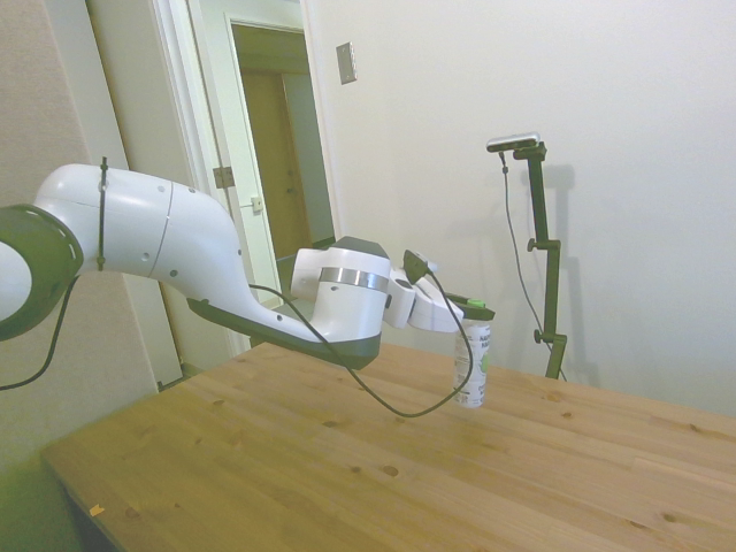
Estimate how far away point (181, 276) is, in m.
0.481
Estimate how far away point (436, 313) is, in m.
0.669
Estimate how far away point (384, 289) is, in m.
0.626
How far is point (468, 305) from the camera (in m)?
0.758
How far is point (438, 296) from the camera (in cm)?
73.4
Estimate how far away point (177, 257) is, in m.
0.465
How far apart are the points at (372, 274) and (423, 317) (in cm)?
12.0
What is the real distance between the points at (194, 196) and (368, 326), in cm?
26.6
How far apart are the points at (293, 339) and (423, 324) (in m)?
0.208
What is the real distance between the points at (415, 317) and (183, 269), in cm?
33.7
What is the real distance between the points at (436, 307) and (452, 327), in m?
0.041
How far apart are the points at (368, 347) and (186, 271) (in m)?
0.247
